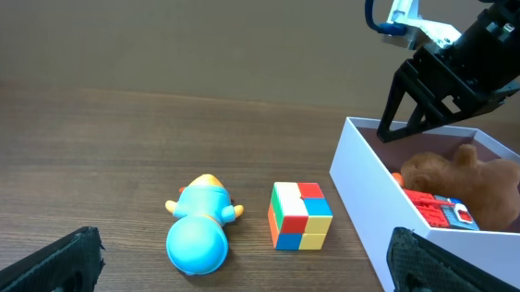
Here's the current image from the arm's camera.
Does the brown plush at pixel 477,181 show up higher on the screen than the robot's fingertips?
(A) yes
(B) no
A
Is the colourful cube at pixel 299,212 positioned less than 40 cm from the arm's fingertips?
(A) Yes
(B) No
A
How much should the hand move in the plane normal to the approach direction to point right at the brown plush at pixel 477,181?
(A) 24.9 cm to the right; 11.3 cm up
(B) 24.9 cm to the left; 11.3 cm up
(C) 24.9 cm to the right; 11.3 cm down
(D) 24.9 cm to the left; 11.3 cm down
C
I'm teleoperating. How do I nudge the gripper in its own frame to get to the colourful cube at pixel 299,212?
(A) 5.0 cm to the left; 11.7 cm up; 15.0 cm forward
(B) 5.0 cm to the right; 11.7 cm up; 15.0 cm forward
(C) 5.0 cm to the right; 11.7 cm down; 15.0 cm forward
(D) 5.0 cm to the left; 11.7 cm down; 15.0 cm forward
C
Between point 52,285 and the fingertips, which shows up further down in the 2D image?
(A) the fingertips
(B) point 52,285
B
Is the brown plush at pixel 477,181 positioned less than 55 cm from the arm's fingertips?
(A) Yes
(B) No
A
